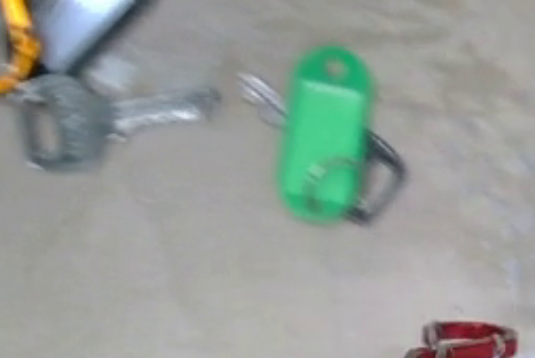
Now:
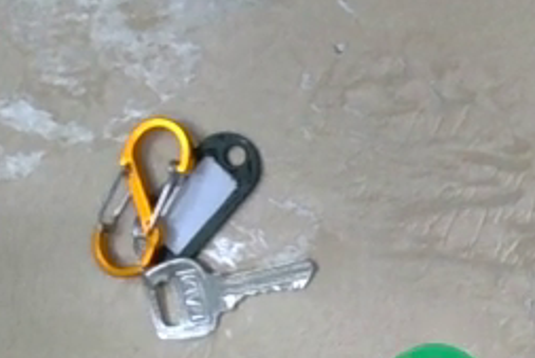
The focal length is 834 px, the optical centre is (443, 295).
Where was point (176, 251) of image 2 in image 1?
[52, 67]
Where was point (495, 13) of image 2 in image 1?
out of view
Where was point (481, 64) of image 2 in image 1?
out of view
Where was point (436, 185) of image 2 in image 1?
[356, 15]
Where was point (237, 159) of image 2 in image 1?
out of view
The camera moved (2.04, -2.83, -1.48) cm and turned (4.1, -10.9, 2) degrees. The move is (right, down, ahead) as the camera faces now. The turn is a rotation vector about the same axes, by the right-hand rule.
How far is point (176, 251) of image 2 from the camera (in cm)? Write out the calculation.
In image 1: (52, 67)
Lens distortion: small
Without the rotation = (52, 67) rotated by (-4.1, 10.9, -2) degrees = (230, 153)
Disparity in y = 153 - 251 = -98 px
Pixels from centre = 153 - 295 = -142 px
Depth = (focal length * move down - pixels from centre * move ahead) / disparity = (834 * (-2.83) - (-142) * (-1.48)) / (-98) = (-2360.22 - 210.16) / (-98) = -2570.38 / (-98) = 26.2 cm
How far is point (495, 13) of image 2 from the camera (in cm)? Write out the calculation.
In image 1: out of view, so can't triangulate
Depth ~ 25.1 cm
